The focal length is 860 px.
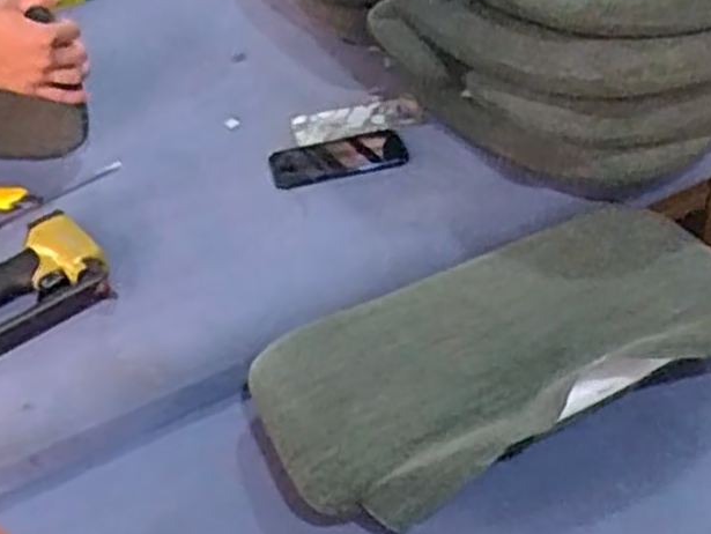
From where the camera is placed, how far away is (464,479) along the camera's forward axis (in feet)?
2.115

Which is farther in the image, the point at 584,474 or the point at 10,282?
the point at 10,282

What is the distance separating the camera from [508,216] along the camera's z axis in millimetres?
920

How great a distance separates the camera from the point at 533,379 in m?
0.716

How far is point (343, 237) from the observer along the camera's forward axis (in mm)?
949

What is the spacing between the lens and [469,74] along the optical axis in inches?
39.66

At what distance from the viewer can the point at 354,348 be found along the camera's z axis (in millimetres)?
771

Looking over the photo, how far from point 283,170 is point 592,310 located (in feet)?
1.480

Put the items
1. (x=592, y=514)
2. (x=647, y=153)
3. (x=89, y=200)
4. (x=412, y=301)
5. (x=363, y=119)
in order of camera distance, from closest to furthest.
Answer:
(x=592, y=514)
(x=412, y=301)
(x=647, y=153)
(x=89, y=200)
(x=363, y=119)

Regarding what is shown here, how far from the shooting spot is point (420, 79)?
3.645ft

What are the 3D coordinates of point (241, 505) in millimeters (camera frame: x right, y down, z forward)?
(-95, 199, 726)

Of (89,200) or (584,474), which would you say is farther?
(89,200)

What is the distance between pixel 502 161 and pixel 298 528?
512 mm

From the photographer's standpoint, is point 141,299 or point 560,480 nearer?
point 560,480

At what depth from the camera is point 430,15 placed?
1.045 metres

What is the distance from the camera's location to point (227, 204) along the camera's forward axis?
3.388 feet

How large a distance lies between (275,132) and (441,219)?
12.51 inches

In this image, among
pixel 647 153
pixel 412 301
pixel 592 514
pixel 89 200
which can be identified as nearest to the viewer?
pixel 592 514

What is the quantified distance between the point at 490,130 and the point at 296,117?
0.279m

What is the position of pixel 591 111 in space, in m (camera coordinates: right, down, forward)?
(0.238, -0.157, 0.857)

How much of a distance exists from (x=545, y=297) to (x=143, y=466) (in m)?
0.388

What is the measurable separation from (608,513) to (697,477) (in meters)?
0.084

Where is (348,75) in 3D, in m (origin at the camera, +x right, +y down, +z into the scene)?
(-0.009, -0.283, 1.283)
